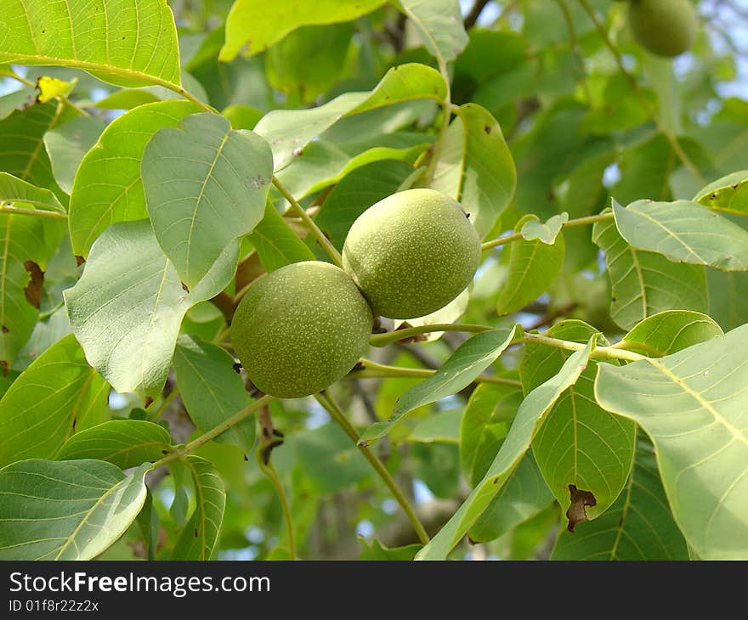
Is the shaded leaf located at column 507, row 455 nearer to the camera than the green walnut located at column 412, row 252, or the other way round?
The shaded leaf
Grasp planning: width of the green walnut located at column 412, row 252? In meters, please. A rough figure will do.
0.04 meters
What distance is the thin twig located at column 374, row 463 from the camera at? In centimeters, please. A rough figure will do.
53 centimeters
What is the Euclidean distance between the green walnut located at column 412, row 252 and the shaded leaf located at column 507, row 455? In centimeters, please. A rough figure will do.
9 centimeters
